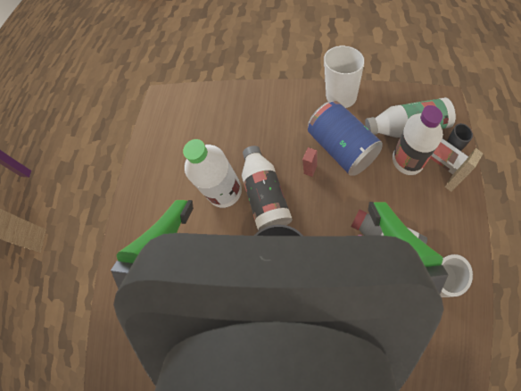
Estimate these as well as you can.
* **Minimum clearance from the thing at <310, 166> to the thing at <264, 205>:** 4.4 cm
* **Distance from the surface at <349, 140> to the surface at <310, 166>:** 7.4 cm
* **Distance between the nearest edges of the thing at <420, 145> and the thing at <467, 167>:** 5.1 cm
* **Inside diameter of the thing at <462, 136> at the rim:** 3.3 cm
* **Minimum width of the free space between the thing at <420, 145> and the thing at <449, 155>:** 0.7 cm
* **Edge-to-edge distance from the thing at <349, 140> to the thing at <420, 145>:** 2.6 cm
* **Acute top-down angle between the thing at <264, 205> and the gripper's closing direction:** 71°
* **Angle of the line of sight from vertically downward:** 22°
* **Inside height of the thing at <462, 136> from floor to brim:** 3.4 cm
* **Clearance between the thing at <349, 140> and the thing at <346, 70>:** 2.2 cm
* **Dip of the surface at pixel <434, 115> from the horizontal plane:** 0°
